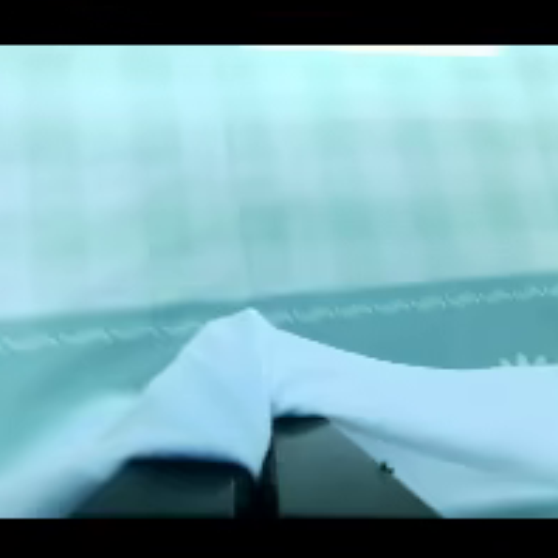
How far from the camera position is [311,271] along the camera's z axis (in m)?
0.536

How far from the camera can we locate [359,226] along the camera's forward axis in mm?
565

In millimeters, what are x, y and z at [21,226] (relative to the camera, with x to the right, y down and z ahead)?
(-178, -36, 465)

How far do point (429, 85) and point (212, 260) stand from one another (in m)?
0.286

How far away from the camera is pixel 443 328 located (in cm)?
56.5

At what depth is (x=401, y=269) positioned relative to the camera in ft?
1.860

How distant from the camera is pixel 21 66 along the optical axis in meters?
0.496

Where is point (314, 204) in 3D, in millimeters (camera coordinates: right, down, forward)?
(29, -61, 556)

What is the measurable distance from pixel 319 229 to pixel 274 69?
148 mm

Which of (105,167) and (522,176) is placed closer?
(105,167)

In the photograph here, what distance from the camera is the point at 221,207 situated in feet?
1.724

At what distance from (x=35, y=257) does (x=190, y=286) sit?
110mm

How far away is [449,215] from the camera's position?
60.1 cm

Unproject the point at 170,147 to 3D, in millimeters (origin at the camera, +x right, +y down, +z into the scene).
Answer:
(-84, -102, 525)

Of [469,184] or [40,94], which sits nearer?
[40,94]

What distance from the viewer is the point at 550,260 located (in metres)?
0.628

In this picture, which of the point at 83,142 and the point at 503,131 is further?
the point at 503,131

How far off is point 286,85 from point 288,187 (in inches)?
3.77

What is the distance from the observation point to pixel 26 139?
48.3cm

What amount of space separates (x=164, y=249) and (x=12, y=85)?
16.1cm

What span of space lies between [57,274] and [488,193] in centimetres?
38.7
